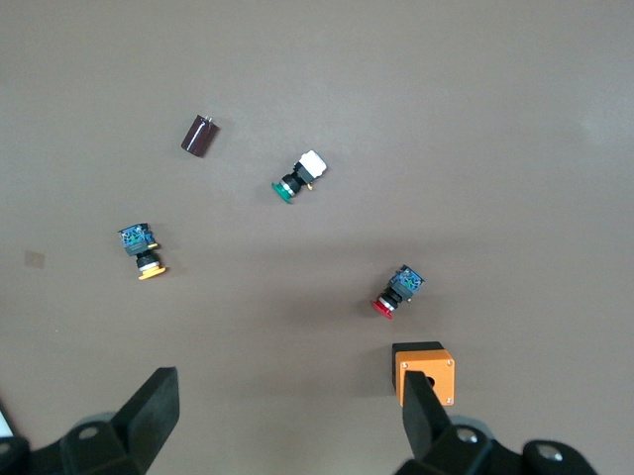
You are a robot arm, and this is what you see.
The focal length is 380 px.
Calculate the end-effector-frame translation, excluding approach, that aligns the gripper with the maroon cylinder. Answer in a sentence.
It needs 0.148 m to the left and 0.161 m up.
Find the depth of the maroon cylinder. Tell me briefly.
About 0.526 m from the camera.
